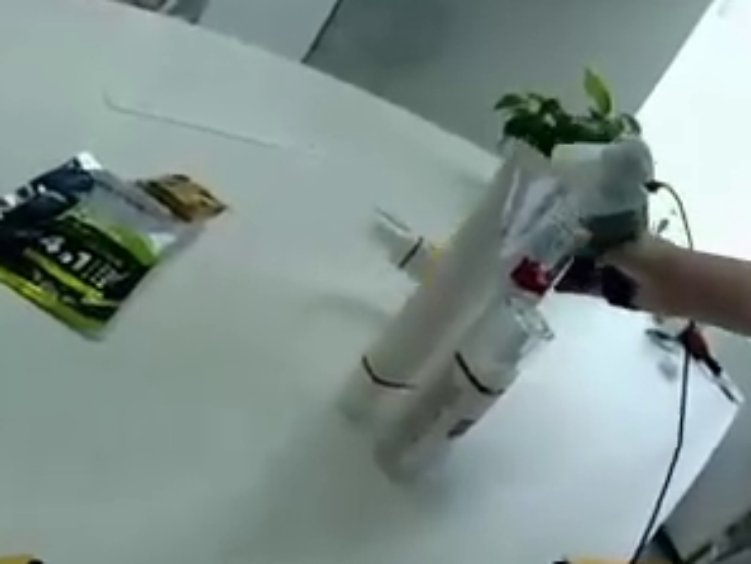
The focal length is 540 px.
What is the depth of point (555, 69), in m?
2.391
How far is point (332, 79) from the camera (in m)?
1.220
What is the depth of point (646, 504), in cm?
43.7
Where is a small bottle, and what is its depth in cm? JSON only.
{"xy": [474, 378], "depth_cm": 26.0}
